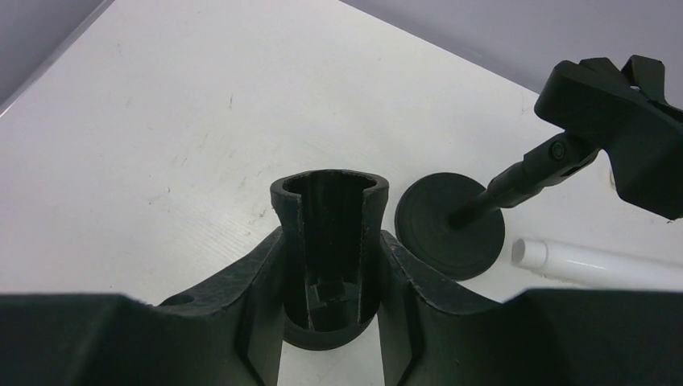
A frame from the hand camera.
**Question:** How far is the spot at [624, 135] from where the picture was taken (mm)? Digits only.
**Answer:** 148

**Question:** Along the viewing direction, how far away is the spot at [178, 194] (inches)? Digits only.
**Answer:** 13.6

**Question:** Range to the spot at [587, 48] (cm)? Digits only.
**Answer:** 35.2

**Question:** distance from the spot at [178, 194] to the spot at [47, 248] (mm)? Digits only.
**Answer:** 126

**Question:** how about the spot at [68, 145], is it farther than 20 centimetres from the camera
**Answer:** yes

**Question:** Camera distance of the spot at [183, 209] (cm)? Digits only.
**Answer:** 34.2

